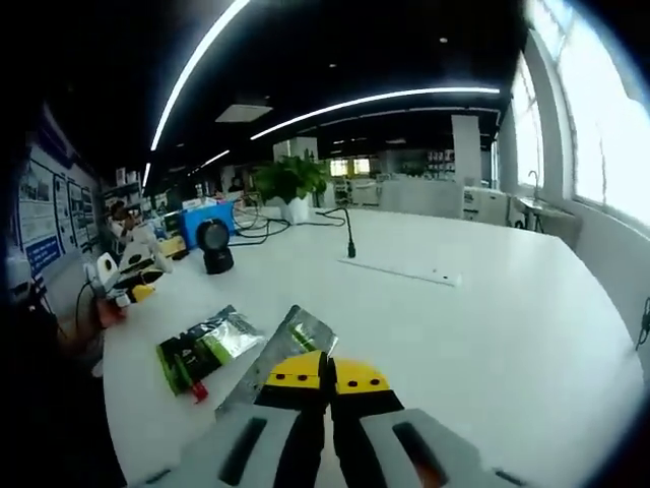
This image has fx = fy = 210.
depth from camera for pixel (452, 116)
=> 3830 mm
I want to know how far the black scanner at (214, 248) is from the camera.
=> 481 mm
The white table at (486, 325) or pixel (420, 87), farther from camera?
=> pixel (420, 87)
What's the 3D distance the white table at (486, 325) to pixel (452, 116)?
=> 5458 mm
Camera distance of pixel (438, 167)?
=> 4902 mm
Measure the black scanner at (214, 248) to pixel (236, 106), straight line.
=> 3890 mm
